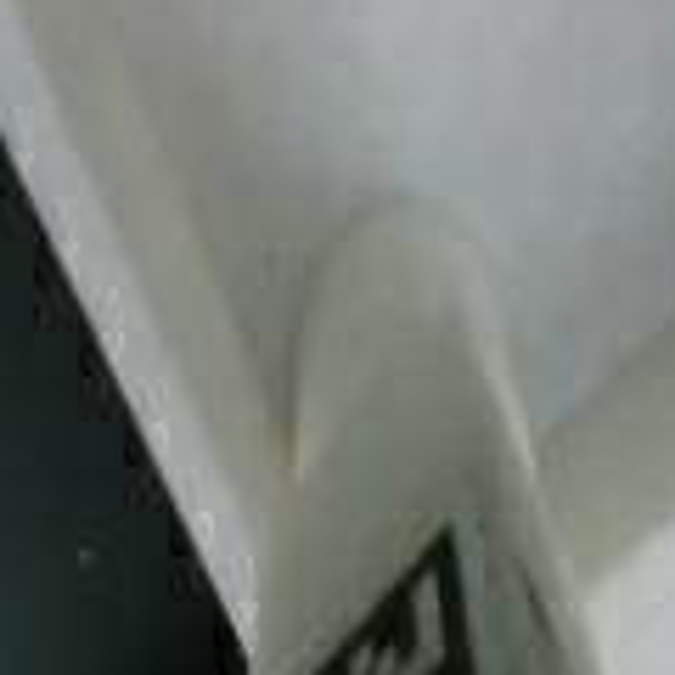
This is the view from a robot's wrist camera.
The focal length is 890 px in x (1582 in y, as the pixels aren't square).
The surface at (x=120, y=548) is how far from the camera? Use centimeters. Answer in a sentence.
In this image, the depth of the surface at (x=120, y=548) is roughly 14.7 centimeters.
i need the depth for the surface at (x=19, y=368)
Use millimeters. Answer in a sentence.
From where the picture was taken, the surface at (x=19, y=368) is about 139 millimeters away.
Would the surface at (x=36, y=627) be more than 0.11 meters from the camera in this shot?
yes
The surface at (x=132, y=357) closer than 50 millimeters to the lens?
no
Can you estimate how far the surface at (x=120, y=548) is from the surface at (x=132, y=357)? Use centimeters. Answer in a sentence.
Between the surface at (x=132, y=357) and the surface at (x=120, y=548), the distance is 4.5 centimeters.
